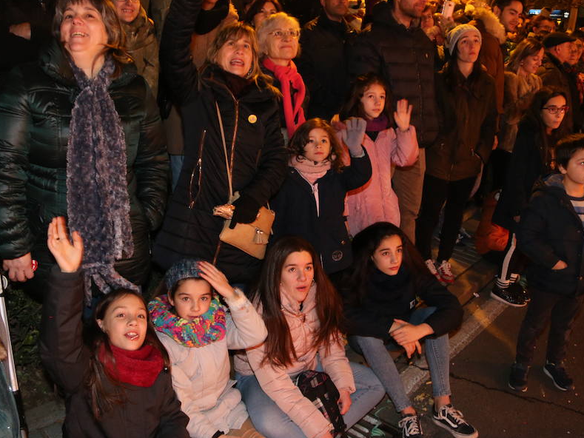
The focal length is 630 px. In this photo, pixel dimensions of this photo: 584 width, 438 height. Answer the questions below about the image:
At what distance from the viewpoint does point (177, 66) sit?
3595mm

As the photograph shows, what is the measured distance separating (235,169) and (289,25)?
4.56ft

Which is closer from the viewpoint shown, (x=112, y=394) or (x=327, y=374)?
(x=112, y=394)

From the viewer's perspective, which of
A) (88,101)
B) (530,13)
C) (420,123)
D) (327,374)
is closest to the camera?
(88,101)

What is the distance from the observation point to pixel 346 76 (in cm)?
547

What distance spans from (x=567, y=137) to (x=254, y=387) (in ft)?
9.66

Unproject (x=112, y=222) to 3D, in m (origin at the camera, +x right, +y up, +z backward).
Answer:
(-0.91, -0.02, -3.17)

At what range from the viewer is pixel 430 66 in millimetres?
5459

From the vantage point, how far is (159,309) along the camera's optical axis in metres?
3.51

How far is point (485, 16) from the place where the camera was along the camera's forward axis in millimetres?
6645

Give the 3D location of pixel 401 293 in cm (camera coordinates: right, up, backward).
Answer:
(78, -53, -452)

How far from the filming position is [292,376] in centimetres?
403

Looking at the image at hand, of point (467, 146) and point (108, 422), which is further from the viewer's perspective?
point (467, 146)

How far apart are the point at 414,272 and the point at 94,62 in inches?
105

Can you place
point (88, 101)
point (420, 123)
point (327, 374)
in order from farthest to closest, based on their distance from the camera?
point (420, 123), point (327, 374), point (88, 101)

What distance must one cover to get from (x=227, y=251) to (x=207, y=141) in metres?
0.71

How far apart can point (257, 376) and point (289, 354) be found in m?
0.23

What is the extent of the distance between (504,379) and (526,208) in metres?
1.30

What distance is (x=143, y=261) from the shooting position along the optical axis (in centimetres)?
347

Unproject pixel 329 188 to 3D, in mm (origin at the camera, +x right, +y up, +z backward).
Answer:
(270, 220, -4533)

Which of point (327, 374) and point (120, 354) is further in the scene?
point (327, 374)

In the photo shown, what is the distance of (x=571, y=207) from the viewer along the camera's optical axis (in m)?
4.56

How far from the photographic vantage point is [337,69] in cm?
546
